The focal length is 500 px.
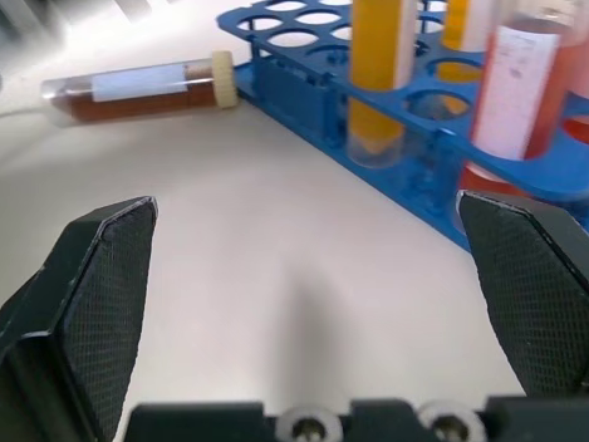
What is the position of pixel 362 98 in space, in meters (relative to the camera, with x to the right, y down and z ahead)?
(0.029, -0.054, 0.218)

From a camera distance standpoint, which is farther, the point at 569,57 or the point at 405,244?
the point at 405,244

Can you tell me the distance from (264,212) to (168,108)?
11.3 centimetres

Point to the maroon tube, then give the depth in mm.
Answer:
(141, 89), 280 mm

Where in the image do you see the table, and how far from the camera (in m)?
[285,280], 0.192 m

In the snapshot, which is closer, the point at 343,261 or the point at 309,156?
the point at 343,261

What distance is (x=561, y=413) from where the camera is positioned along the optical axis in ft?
0.167

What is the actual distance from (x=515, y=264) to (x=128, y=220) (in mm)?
67

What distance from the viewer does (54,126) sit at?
29.2 cm

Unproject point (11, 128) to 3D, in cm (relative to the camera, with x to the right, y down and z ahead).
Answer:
(-17.3, -5.7, 29.2)

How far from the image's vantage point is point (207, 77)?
290 mm

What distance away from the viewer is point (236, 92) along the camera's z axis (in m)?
0.300

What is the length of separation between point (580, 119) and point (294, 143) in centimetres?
13.2

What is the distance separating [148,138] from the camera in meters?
0.278

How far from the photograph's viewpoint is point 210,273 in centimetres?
19.6

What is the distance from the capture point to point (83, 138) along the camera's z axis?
281 mm

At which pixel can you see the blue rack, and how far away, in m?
(573, 162), 0.174 m

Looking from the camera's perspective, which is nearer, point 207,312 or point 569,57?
point 569,57

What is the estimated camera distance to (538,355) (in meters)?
0.079

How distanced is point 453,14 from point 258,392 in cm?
19.8
